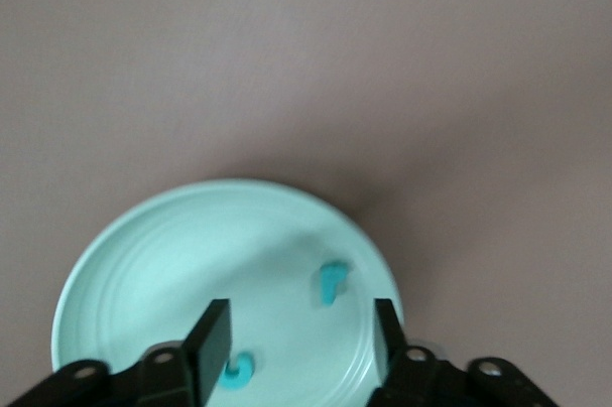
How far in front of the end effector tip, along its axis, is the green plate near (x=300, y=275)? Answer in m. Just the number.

0.081

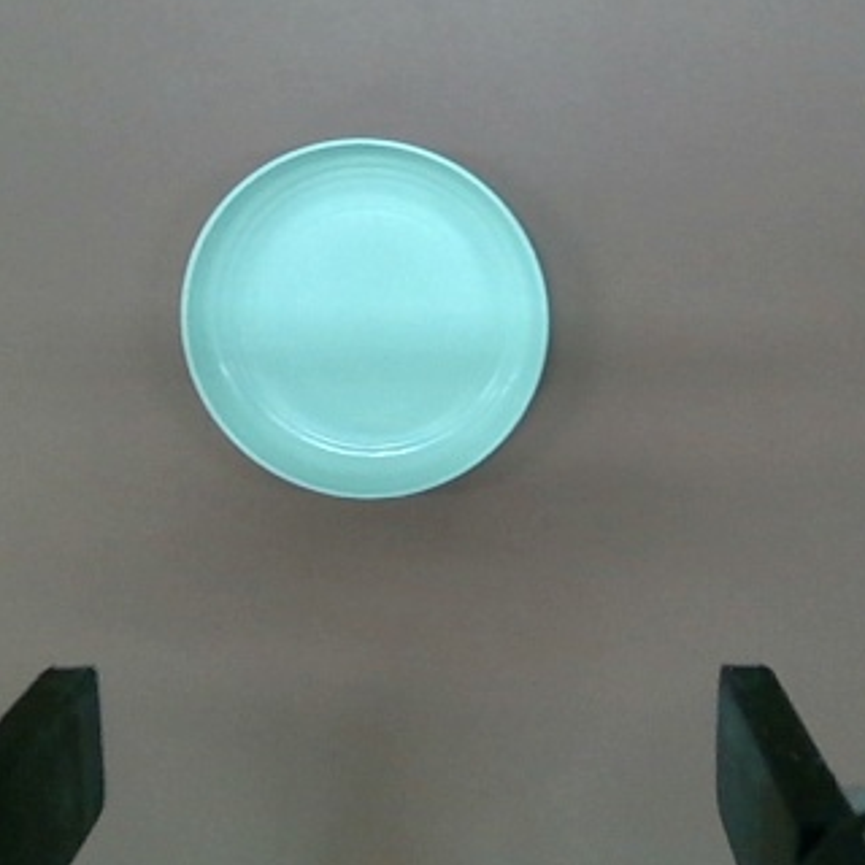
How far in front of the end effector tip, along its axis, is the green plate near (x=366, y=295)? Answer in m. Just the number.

0.422

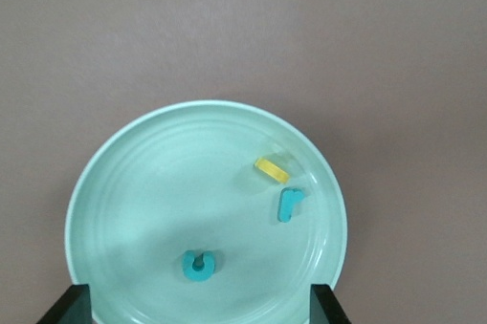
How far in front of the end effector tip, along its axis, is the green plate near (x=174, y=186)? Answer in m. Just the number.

0.113

